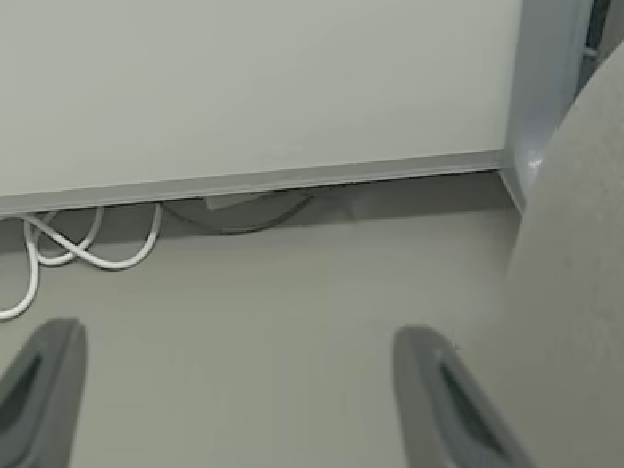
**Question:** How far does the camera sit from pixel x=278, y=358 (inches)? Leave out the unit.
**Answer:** 24.9

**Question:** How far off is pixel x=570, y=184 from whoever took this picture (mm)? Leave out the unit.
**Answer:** 340

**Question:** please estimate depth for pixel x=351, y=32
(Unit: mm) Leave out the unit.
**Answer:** 628

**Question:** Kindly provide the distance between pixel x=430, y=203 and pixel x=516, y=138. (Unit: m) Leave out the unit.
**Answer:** 0.123

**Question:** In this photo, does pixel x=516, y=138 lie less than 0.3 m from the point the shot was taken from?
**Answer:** No

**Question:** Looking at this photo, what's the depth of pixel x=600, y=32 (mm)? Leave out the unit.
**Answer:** 653

